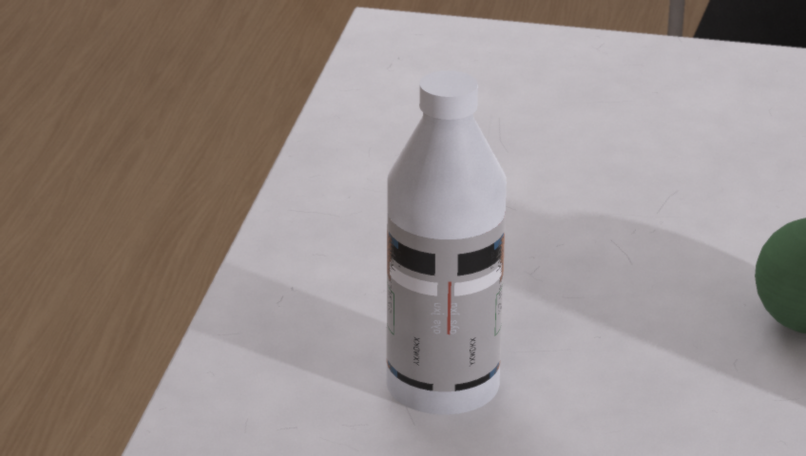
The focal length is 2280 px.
The z-distance from the camera to the point at (425,184) is 1.18 meters.
The z-distance from the camera to the bottle at (445,256) is 1.19 meters.
The z-distance from the camera to the point at (265,13) is 3.52 meters.
The z-distance from the camera to the point at (496,287) is 1.22 meters.
